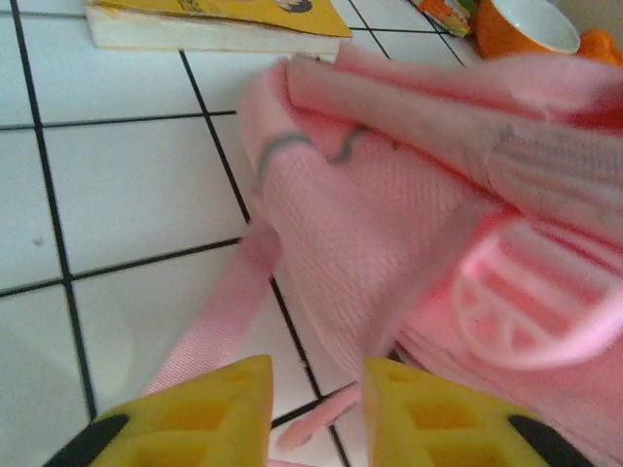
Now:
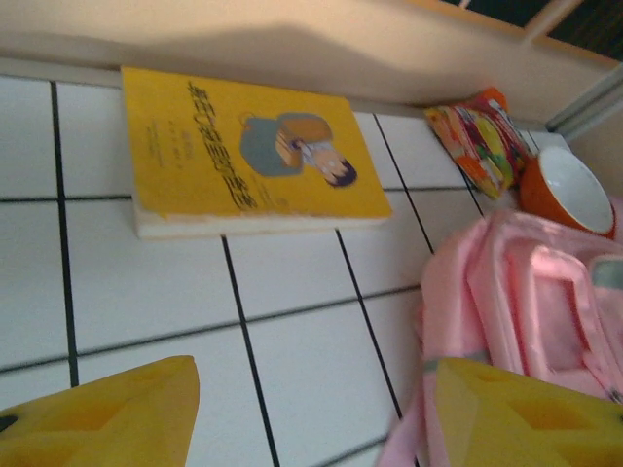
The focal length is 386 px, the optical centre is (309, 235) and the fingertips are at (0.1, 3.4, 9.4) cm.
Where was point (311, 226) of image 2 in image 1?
[270, 44]
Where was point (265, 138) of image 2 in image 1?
out of view
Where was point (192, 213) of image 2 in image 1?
[140, 9]
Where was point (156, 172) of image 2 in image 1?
out of view
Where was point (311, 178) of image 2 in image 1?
[264, 4]
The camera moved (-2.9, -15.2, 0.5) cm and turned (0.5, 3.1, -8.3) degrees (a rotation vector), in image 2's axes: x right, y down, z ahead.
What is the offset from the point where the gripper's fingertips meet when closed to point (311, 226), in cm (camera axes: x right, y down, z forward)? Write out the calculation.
Same point in image 1: (270, 44)
Lens distortion: small
Corrected for the turn = (270, 44) rotated by (-0.5, -3.1, 8.3) degrees = (277, 42)
Parallax in y = 42 - 226 = -184 px
Pixels from centre = 42 - 235 = -193 px
Depth = (focal length × move down - pixels from centre × move ahead) / parallax = (386 × (-15.2) - (-193) × 0.5) / (-184) = (-5867.2 - (-96.5)) / (-184) = -5770.7 / (-184) = 31.4 cm
Right of the camera = (x - centre x) × depth / focal length = (311 - 309) × 31.4 / 386 = 0.2 cm
Down from the camera = (y - centre y) × depth / focal length = (226 - 235) × 31.4 / 386 = -0.7 cm
Offset = (right, down, depth) - fingertips = (0.2, -0.7, 31.4) - (0.1, 3.4, 9.4) = (0.1, -4.1, 22.0) cm
Would the fingertips close on that exact spot? no
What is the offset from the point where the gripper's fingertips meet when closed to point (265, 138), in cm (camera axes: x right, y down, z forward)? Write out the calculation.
Same point in image 1: out of view, so can't triangulate
Depth by eye ≈ 32.0 cm
Right of the camera = (x - centre x) × depth / focal length = (265 - 309) × 32.0 / 386 = -3.6 cm
Down from the camera = (y - centre y) × depth / focal length = (138 - 235) × 32.0 / 386 = -8.0 cm
Offset = (right, down, depth) - fingertips = (-3.6, -8.0, 32.0) - (0.1, 3.4, 9.4) = (-3.7, -11.4, 22.6) cm
Would the fingertips close on that exact spot? no
